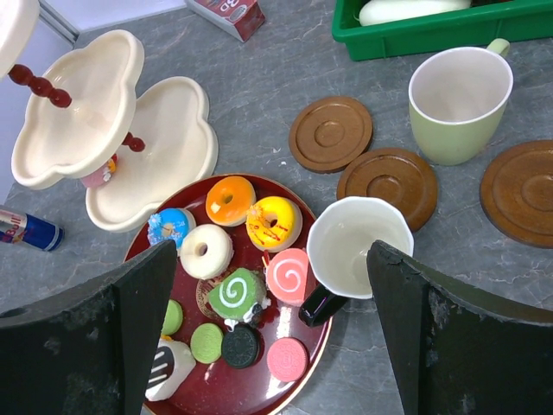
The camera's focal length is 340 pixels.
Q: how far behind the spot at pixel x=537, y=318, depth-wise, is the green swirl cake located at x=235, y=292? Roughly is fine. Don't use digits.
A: thirty-one centimetres
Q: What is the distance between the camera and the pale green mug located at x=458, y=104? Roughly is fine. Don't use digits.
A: thirty-six centimetres
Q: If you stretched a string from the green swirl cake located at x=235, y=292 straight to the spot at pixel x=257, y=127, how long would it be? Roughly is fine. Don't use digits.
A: twenty-five centimetres
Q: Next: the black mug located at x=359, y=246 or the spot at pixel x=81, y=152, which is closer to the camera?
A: the black mug located at x=359, y=246
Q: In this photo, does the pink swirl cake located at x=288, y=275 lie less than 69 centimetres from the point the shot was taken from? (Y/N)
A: Y
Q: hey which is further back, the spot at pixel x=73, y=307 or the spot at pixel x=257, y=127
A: the spot at pixel x=257, y=127
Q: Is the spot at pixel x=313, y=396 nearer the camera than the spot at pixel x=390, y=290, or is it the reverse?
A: the spot at pixel x=390, y=290
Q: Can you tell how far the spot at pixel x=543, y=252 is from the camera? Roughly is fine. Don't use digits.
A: thirty-one centimetres
